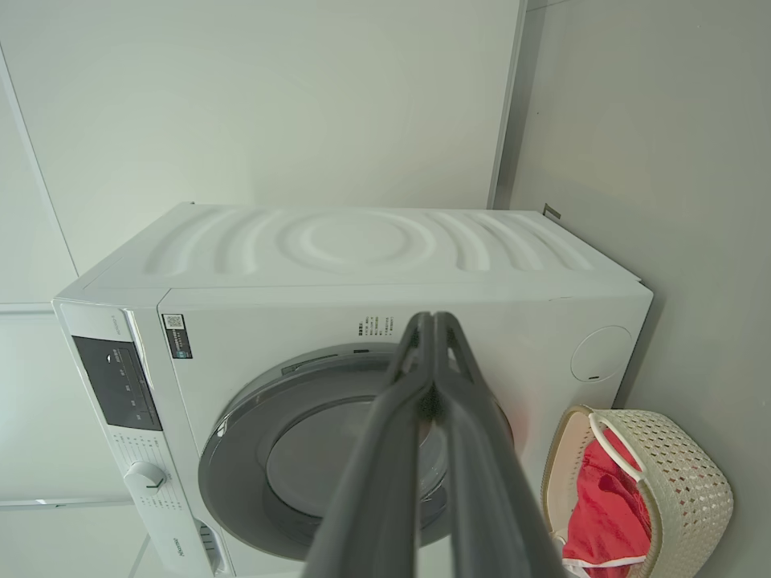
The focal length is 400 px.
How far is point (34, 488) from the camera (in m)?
1.181
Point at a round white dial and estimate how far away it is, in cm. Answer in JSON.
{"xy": [146, 476], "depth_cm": 52.7}
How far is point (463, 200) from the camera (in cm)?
104.1
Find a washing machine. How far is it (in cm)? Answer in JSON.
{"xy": [235, 319], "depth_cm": 44.1}
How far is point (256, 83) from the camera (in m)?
0.848
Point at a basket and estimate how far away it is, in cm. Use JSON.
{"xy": [681, 482], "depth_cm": 43.8}
